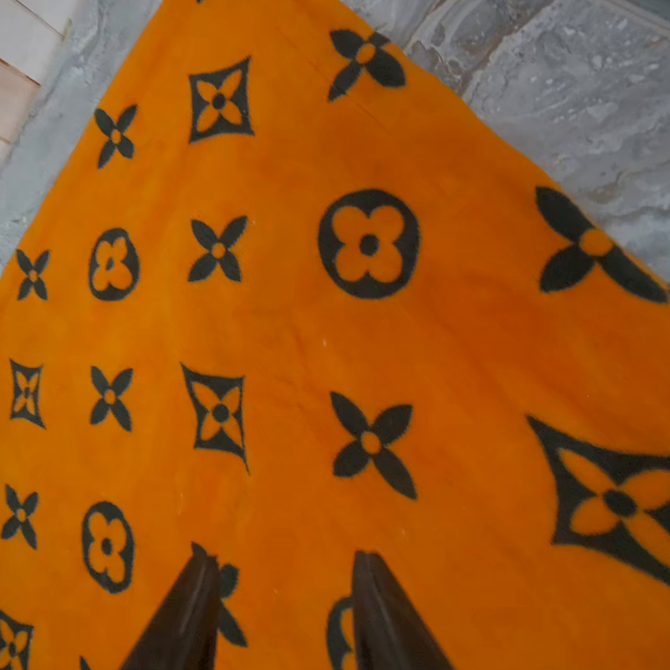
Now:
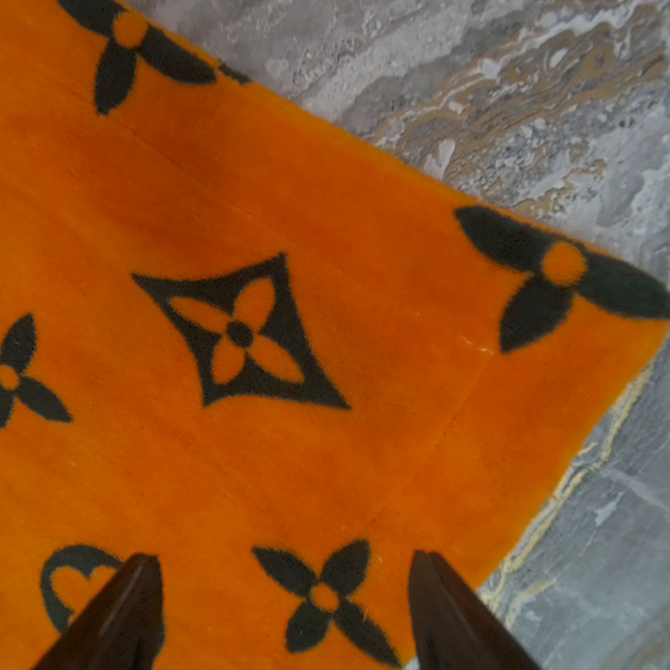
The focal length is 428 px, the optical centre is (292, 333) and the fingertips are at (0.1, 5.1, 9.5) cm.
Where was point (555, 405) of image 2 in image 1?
out of view
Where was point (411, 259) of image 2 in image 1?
out of view
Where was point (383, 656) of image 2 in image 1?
out of view
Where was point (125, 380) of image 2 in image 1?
[480, 490]
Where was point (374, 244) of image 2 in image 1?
out of view
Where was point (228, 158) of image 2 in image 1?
[657, 361]
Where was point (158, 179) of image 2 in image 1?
[581, 355]
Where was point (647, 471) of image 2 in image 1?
out of view
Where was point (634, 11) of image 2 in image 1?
out of view
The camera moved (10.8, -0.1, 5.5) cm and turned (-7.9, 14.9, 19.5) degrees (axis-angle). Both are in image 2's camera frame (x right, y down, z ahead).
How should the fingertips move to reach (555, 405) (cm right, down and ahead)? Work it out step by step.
In image 1: out of view, so can't triangulate
Depth ≈ 13.0 cm
Right of the camera = (x − centre x) × depth / focal length = (555 − 292) × 13.0 / 428 = 8.0 cm
Down from the camera = (y − centre y) × depth / focal length = (405 − 333) × 13.0 / 428 = 2.2 cm
Offset = (right, down, depth) − fingertips = (8.0, 2.2, 13.0) − (0.1, 5.1, 9.5) = (7.9, -2.9, 3.5) cm
If I closed now, would that point be between the fingertips? no
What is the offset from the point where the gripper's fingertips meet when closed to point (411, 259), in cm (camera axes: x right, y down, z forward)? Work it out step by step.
In image 1: out of view, so can't triangulate
Depth ≈ 13.2 cm
Right of the camera ≈ 3.7 cm
Down from the camera ≈ -2.1 cm
Offset = (right, down, depth) − fingertips = (3.7, -2.1, 13.2) − (0.1, 5.1, 9.5) = (3.6, -7.2, 3.7) cm
If I closed now, would that point be between the fingertips? no
